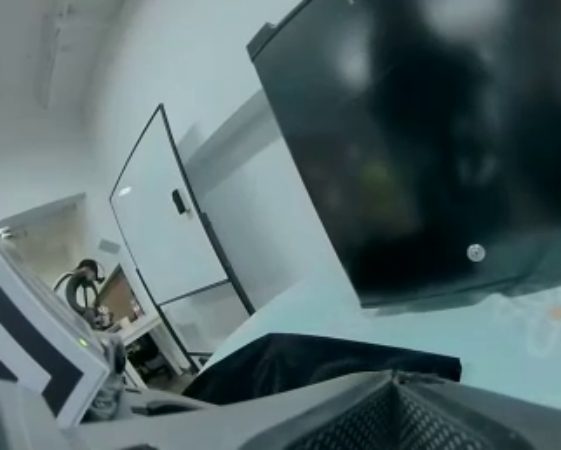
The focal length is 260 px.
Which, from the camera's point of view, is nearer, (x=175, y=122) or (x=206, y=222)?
(x=206, y=222)

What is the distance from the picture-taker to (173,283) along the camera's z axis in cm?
171.9

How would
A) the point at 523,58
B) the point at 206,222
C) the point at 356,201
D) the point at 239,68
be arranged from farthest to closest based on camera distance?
1. the point at 206,222
2. the point at 239,68
3. the point at 356,201
4. the point at 523,58

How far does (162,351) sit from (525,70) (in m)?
3.448

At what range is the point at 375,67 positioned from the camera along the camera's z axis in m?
0.265

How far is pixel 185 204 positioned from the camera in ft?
4.328

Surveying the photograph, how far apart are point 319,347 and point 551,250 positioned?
0.293 metres

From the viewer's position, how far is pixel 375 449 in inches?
2.93

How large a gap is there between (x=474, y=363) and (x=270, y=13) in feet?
4.105

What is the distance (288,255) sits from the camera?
55.98 inches

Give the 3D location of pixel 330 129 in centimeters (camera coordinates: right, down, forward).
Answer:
(5.8, -12.4, 33.3)

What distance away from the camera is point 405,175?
10.94 inches

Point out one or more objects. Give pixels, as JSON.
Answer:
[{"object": "bag", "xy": [302, 365]}]

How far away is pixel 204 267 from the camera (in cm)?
138.5

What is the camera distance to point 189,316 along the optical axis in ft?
8.176

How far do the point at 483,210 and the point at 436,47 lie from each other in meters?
0.187

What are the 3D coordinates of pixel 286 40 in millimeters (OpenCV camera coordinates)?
(-9, -252, 339)

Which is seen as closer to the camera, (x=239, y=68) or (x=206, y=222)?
(x=239, y=68)
